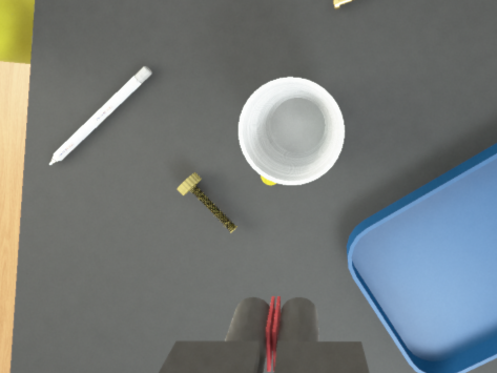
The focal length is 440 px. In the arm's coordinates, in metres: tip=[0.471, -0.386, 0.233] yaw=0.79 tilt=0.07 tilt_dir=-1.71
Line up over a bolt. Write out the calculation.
Bolt: at (205, 200)
Spot straight below the gripper: (308, 176)
Offset right in the picture ≈ -0.100 m
Offset up in the picture ≈ -0.021 m
Picture right, in the arm's axes = (cos(yaw), sin(yaw)) = (cos(0.79), sin(0.79)) = (0.704, 0.710)
Picture up, in the arm's axes = (-sin(yaw), cos(yaw)) = (-0.710, 0.704)
Move = offset right · picture right + offset up · picture up = -0.100 · (0.704, 0.710) + (-0.021) · (-0.710, 0.704) = (-0.055, -0.086) m
Goal = tip + move = (0.471, -0.386) + (-0.055, -0.086) = (0.416, -0.472) m
Length of the move = √((-0.055)² + (-0.086)²) = 0.102 m
Lined up before moving (within 0.02 m)? 0.102 ≥ 0.02, so no
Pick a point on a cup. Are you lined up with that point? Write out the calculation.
Cup: at (291, 130)
Spot straight below the gripper: (308, 176)
Offset right in the picture ≈ -0.015 m
Offset up in the picture ≈ 0.044 m
Picture right, in the arm's axes = (cos(yaw), sin(yaw)) = (cos(0.79), sin(0.79)) = (0.704, 0.710)
Picture up, in the arm's axes = (-sin(yaw), cos(yaw)) = (-0.710, 0.704)
Move = offset right · picture right + offset up · picture up = -0.015 · (0.704, 0.710) + 0.044 · (-0.710, 0.704) = (-0.042, 0.020) m
Goal = tip + move = (0.471, -0.386) + (-0.042, 0.020) = (0.429, -0.366) m
Length of the move = √((-0.042)² + 0.020²) = 0.047 m
Lined up (within 0.02 m)? 0.047 ≥ 0.02, so no
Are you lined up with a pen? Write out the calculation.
Pen: at (101, 115)
Spot straight below the gripper: (308, 176)
Offset right in the picture ≈ -0.197 m
Offset up in the picture ≈ 0.060 m
Picture right, in the arm's axes = (cos(yaw), sin(yaw)) = (cos(0.79), sin(0.79)) = (0.704, 0.710)
Picture up, in the arm's axes = (-sin(yaw), cos(yaw)) = (-0.710, 0.704)
Move = offset right · picture right + offset up · picture up = -0.197 · (0.704, 0.710) + 0.060 · (-0.710, 0.704) = (-0.181, -0.098) m
Goal = tip + move = (0.471, -0.386) + (-0.181, -0.098) = (0.290, -0.484) m
Length of the move = √((-0.181)² + (-0.098)²) = 0.206 m
Lined up (within 0.02 m)? 0.206 ≥ 0.02, so no
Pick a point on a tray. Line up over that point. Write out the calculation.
Tray: at (481, 253)
Spot straight below the gripper: (308, 176)
Offset right in the picture ≈ 0.170 m
Offset up in the picture ≈ -0.075 m
Picture right, in the arm's axes = (cos(yaw), sin(yaw)) = (cos(0.79), sin(0.79)) = (0.704, 0.710)
Picture up, in the arm's axes = (-sin(yaw), cos(yaw)) = (-0.710, 0.704)
Move = offset right · picture right + offset up · picture up = 0.170 · (0.704, 0.710) + (-0.075) · (-0.710, 0.704) = (0.173, 0.068) m
Goal = tip + move = (0.471, -0.386) + (0.173, 0.068) = (0.644, -0.318) m
Length of the move = √(0.173² + 0.068²) = 0.186 m
Lined up before moving (within 0.02 m)? 0.186 ≥ 0.02, so no
